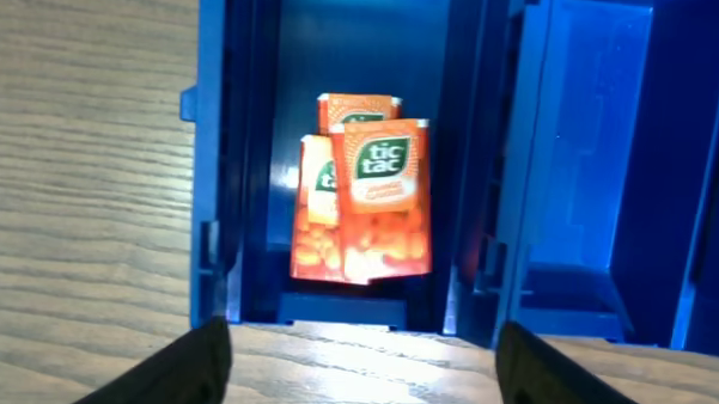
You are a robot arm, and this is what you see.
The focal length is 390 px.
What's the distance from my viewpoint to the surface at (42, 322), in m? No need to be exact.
0.20 m

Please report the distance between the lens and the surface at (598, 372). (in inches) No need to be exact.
9 in

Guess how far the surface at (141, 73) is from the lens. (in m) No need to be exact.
0.18 m

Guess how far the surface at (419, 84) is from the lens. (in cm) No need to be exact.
19 cm

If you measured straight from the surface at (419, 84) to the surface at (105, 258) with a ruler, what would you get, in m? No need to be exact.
0.18 m

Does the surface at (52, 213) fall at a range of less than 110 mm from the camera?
no

